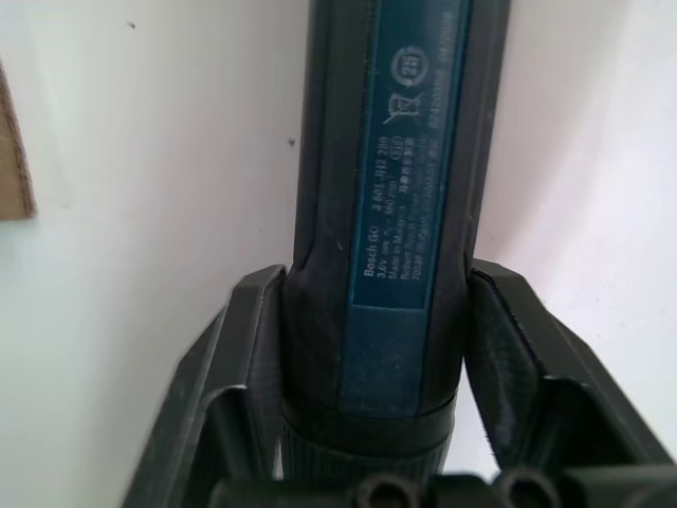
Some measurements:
**If I'm looking through this camera, how far away is pixel (326, 21) in centimeters? Answer in a sentence.**
That's 6.4 cm.

**How far off is pixel (120, 312) from whoever took this picture in centimeters? Tell me briefly.**
10.8 cm.

**From the camera, how far is pixel (43, 130) in centimeters? Answer in a sentence.**
The depth is 9.9 cm.

**Please report the distance between the lens and pixel (79, 271). I need it in centimeters. Tell me briefly.**
Looks like 10.8 cm.

**distance camera pixel (75, 323)
I need it in centimeters. Tell me briefly.**
About 11.1 cm.

